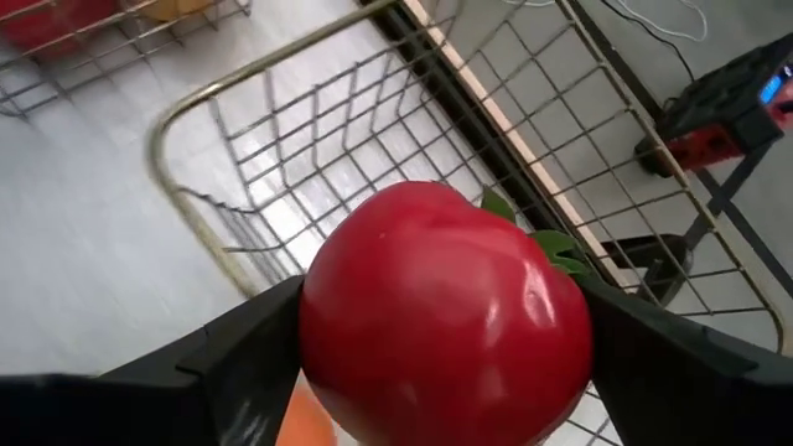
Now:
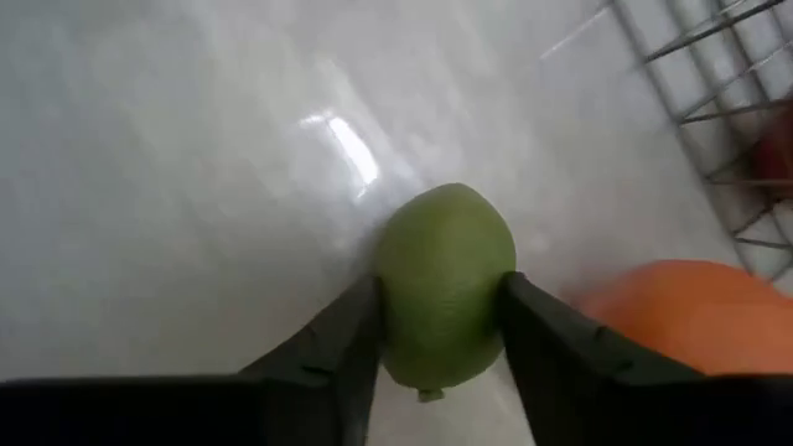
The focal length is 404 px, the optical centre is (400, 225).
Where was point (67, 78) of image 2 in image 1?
out of view
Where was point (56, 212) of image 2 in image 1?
out of view
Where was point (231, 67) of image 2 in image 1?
out of view
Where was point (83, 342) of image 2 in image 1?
out of view
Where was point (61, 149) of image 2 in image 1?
out of view
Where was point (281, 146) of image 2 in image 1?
[28, 341]
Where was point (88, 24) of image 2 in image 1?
out of view
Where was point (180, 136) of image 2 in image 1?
out of view
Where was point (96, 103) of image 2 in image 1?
out of view
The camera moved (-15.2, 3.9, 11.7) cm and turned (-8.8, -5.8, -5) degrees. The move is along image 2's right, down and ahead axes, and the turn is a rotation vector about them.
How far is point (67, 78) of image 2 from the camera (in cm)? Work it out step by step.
In image 1: out of view, so can't triangulate
Depth ≈ 12.6 cm
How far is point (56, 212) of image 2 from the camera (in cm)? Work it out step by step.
In image 1: out of view, so can't triangulate
Depth ≈ 12.5 cm
